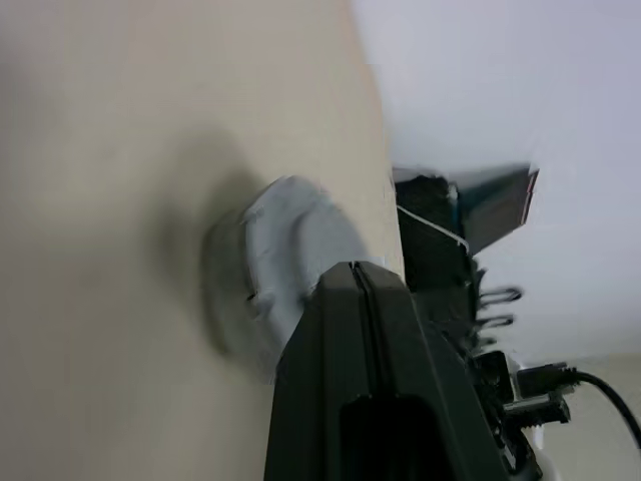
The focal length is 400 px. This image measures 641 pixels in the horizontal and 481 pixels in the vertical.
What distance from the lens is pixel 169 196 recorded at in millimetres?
145

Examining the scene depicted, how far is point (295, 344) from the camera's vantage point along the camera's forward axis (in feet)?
0.23

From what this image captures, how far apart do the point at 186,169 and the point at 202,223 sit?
0.89 inches

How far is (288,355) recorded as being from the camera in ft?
0.23

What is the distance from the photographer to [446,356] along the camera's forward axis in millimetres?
65

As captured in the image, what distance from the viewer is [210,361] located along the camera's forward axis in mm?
146

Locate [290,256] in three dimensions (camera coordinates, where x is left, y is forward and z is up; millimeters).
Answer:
(11, 159, -7)

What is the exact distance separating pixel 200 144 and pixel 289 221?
0.168 feet

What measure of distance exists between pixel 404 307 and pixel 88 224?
9.2 cm

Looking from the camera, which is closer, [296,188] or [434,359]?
[434,359]

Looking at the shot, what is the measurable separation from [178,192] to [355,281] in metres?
0.10

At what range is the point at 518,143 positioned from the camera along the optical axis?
85.7cm

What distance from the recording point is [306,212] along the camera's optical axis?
176 millimetres

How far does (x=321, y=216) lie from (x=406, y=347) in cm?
12.5

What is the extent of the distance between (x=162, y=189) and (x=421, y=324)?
11.0cm

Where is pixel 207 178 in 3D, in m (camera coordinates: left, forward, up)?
(0.048, 0.168, 0.026)

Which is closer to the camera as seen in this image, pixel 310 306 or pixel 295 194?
pixel 310 306

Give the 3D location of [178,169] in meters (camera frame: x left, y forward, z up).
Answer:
(0.055, 0.153, 0.027)

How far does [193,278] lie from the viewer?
0.15 meters

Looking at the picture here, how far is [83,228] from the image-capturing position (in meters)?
0.11

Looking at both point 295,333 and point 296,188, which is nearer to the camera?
point 295,333
